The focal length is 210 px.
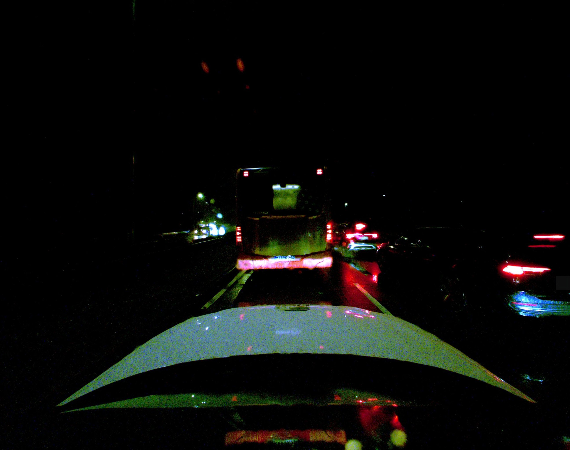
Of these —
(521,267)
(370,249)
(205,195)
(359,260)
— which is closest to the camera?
(521,267)

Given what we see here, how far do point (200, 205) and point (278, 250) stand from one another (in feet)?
175

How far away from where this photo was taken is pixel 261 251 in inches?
216

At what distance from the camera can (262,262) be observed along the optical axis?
18.0 feet

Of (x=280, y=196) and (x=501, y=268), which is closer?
(x=501, y=268)

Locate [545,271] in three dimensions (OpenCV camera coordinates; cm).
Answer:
(325, 60, 270)

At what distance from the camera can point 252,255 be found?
546 cm

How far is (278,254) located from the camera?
550 cm

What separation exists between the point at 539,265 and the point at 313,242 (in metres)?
3.77

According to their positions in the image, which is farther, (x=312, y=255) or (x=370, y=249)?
(x=370, y=249)

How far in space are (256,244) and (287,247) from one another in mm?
806

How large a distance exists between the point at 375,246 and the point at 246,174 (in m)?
7.18

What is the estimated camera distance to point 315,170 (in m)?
5.49

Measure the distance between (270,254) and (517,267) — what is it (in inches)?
173

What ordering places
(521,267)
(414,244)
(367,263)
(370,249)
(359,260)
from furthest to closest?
(370,249), (359,260), (367,263), (414,244), (521,267)

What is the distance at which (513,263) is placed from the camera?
2.87 metres

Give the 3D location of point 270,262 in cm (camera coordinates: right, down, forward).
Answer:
(-46, 99, 547)

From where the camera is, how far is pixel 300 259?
18.0 feet

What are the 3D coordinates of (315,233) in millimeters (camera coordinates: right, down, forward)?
(677, 248, 5491)

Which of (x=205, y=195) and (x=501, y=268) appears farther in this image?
(x=205, y=195)

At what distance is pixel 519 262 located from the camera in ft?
9.37

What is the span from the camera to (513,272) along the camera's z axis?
282 cm

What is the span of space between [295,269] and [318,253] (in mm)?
732
